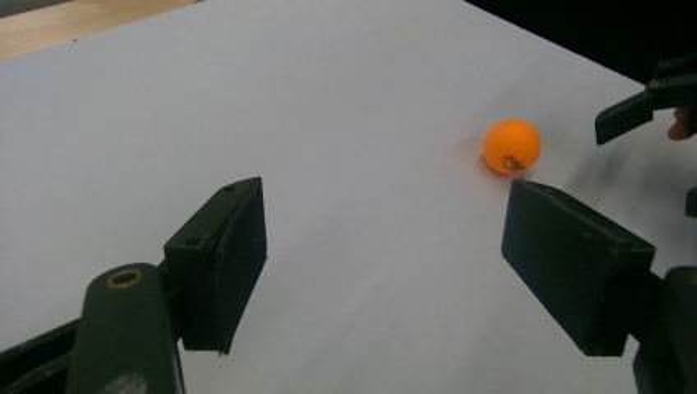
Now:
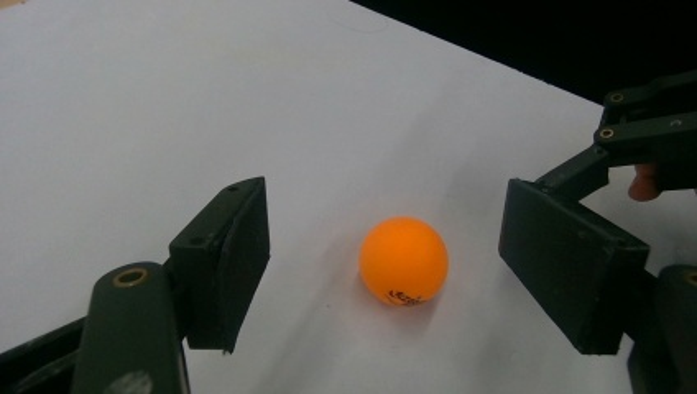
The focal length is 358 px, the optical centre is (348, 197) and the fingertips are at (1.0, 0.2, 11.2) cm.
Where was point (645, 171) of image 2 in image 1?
[681, 117]
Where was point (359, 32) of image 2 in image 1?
[475, 24]
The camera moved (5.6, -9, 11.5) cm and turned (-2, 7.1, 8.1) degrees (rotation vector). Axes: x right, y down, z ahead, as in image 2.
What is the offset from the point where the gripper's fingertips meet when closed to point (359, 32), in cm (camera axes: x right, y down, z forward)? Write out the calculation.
In image 1: (475, 24)
Lens distortion: small
Corrected for the turn = (475, 24) rotated by (2, -7.1, -8.1) degrees = (403, 1)
Disparity in x = 403 − 359 = 44 px
Pixels from centre = 403 − 348 = 55 px
Depth = (focal length × move right − pixels from centre × move ahead) / disparity = (358 × 5.6 − 55 × 11.5) / 44 = (2004.8 − 632.5) / 44 = 1372.3 / 44 = 31.2 cm
Right of the camera ≈ 0.9 cm
Down from the camera ≈ -14.5 cm
From the fingertips = (right, down, depth) − fingertips = (0.9, -14.5, 31.2) − (1.0, 0.2, 11.2) = (-0.1, -14.7, 20.0) cm
If I closed now, would that point be between the fingertips? no
